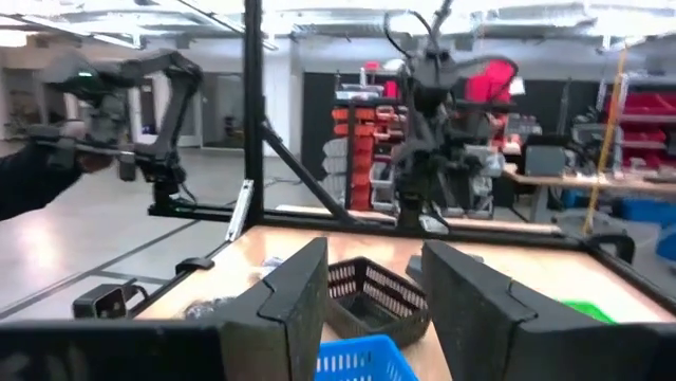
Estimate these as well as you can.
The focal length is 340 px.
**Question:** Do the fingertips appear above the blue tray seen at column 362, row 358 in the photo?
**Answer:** Yes.

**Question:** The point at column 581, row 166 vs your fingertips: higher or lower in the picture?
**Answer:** Higher.

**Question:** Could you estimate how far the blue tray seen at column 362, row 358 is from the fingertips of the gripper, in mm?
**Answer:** 237 millimeters.

